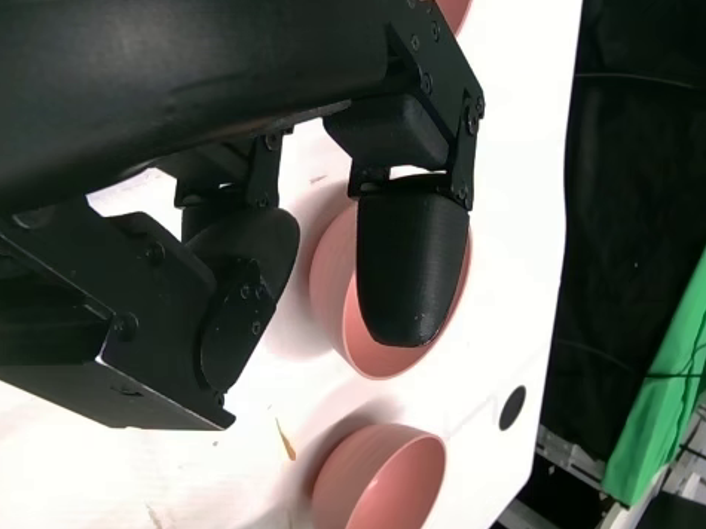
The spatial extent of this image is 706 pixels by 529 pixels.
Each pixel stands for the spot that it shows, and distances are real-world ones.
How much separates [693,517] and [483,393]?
1.11m

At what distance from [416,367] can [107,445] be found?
269mm

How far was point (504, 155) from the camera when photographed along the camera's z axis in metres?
0.49

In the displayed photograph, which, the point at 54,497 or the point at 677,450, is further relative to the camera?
the point at 677,450

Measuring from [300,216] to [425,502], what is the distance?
278 mm

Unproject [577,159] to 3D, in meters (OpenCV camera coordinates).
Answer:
(0.360, -0.168, 0.913)

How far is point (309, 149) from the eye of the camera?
0.33 metres

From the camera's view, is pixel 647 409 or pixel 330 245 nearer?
pixel 330 245

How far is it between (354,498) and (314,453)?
58 millimetres

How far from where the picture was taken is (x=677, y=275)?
2.927ft

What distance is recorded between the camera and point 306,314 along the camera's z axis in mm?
379

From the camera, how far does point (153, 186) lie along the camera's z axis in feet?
0.89

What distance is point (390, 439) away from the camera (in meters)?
0.42

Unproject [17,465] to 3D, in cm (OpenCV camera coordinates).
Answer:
(-14.7, 8.8, 27.4)

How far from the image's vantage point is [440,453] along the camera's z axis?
46.5cm

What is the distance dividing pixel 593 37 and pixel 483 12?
0.54 meters

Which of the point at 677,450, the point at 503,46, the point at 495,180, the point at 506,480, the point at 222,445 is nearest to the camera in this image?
the point at 222,445

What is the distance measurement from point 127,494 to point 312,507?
144 mm

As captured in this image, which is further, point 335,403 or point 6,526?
point 335,403

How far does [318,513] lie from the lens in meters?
0.42

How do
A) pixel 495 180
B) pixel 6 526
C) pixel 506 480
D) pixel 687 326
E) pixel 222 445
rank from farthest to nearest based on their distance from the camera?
pixel 687 326
pixel 506 480
pixel 495 180
pixel 222 445
pixel 6 526

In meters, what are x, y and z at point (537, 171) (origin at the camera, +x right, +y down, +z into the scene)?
(0.176, -0.089, 0.549)

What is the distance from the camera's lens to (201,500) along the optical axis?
369mm
